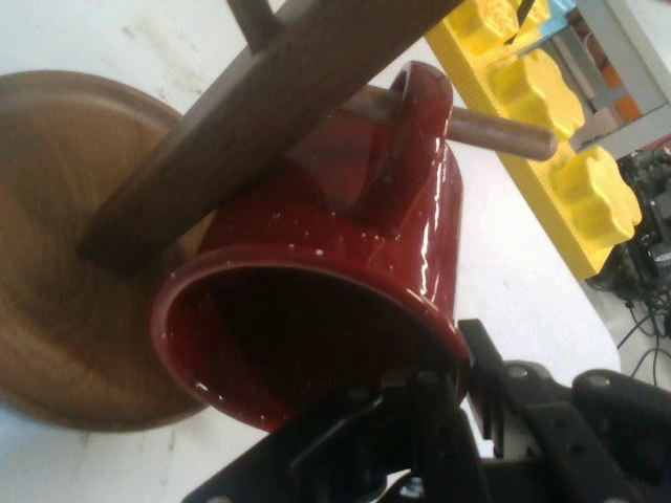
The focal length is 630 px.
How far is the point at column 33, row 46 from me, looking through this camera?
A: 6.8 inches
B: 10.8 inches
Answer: B
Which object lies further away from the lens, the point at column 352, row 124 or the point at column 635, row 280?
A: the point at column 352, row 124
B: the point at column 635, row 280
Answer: B
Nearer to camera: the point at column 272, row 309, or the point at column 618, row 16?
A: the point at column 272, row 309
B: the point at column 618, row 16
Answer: A
